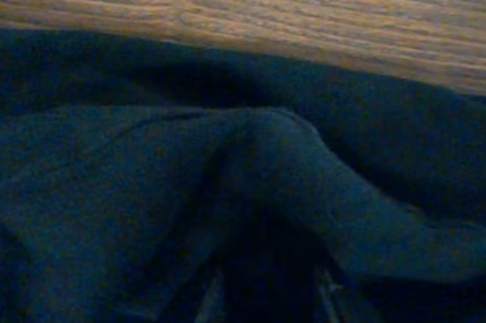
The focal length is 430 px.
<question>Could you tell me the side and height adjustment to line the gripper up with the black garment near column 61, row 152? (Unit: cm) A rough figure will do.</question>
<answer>Slide 5 centimetres to the left and 3 centimetres up.</answer>
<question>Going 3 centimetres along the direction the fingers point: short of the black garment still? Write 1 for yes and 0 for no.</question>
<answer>0</answer>
